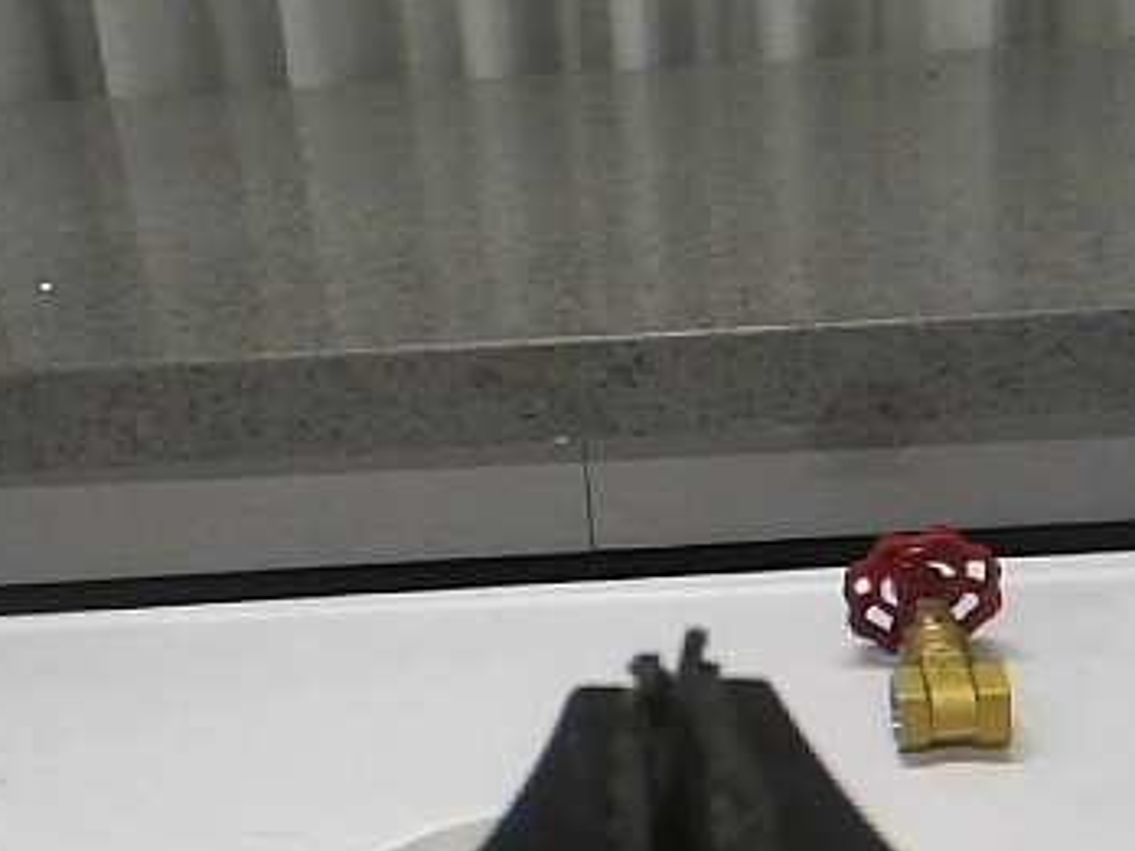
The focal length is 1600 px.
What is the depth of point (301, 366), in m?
0.57
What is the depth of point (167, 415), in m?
0.59
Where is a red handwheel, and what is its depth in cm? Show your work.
Location: (914, 565)
Opposite edges: (845, 598), (1000, 576)
Apparent size = sqrt((1000 - 845)^2 + (598 - 576)^2) = 157 px
True size: about 5.1 cm
Depth = focal length * true size / apparent size = 1600 * 5.1 / 157 = 52.0 cm
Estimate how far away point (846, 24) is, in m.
1.13
